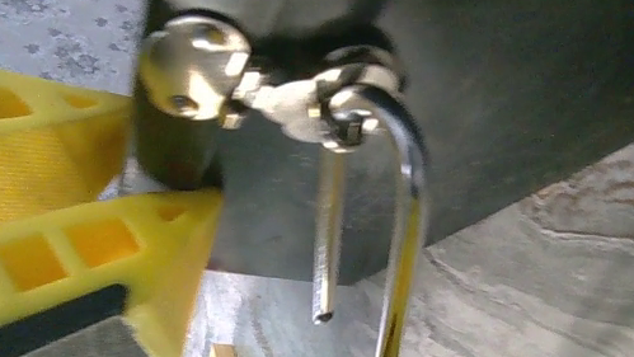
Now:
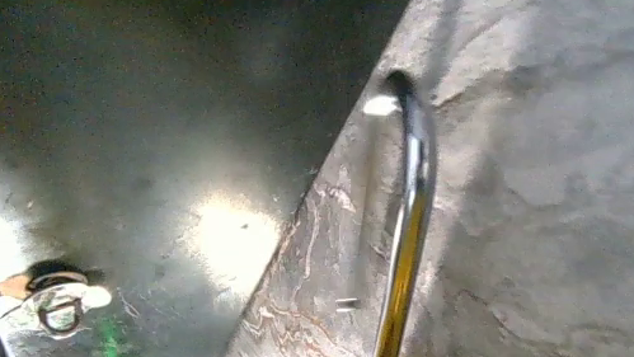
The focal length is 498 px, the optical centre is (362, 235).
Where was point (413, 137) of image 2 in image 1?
moved
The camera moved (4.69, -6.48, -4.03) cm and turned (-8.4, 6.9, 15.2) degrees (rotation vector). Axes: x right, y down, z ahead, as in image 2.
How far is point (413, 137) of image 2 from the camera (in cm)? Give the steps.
Same point in image 1: it moved, so can't triangulate
Estimated depth ≈ 8.4 cm
